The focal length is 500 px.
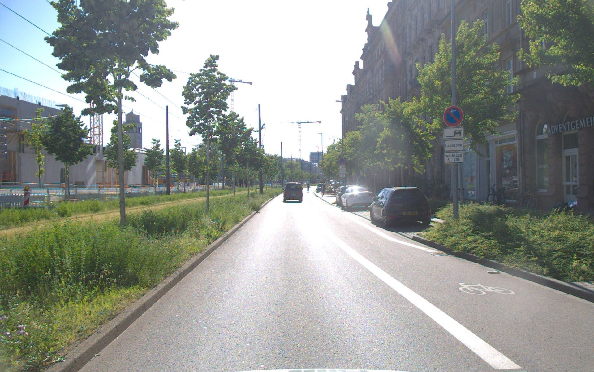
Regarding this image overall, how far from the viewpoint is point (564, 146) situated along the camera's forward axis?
2117 centimetres

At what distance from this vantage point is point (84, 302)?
5893mm

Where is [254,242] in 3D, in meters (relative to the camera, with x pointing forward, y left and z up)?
(13.47, 1.29, -1.53)

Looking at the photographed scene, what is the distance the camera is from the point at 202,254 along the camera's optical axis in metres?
10.2

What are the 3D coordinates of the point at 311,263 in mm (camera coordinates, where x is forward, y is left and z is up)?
(10056, -190, -1537)

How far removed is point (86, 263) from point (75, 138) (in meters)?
24.4

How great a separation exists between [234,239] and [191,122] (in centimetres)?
669

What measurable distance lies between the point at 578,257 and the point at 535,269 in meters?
0.71

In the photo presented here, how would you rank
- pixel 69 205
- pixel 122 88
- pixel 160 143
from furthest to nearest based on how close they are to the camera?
1. pixel 160 143
2. pixel 69 205
3. pixel 122 88

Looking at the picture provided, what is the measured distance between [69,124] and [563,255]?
91.6 feet

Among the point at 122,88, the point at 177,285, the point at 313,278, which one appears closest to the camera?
the point at 177,285

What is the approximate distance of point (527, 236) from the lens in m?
9.82

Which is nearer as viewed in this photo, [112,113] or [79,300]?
[79,300]

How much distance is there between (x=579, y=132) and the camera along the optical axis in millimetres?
19317

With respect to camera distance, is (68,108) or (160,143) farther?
(160,143)

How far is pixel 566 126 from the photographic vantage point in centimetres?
2005

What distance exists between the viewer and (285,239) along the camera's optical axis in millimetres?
14485

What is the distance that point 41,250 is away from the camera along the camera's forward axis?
7.50 meters

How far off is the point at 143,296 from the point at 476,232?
822cm

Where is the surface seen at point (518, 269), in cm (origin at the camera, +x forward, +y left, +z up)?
(908, -394, -150)

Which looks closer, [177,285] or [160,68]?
[177,285]

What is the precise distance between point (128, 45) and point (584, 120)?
1694 centimetres

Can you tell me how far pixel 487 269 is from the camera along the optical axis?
9.53 meters
